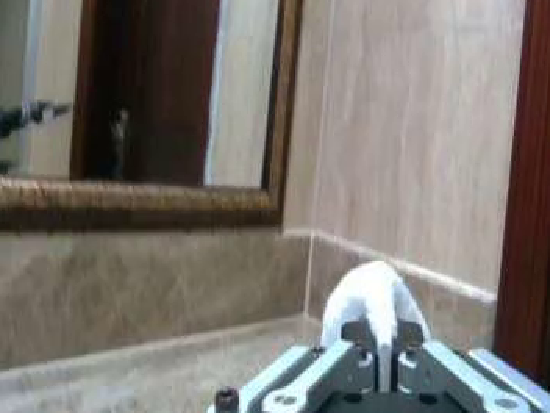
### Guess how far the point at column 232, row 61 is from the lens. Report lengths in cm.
117.0 cm

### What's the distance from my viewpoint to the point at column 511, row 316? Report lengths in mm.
657 mm

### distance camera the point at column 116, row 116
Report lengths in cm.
169.4 cm

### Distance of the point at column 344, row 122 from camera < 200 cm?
yes

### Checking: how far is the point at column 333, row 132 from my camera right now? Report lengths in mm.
932 mm

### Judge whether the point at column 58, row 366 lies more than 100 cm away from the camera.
no

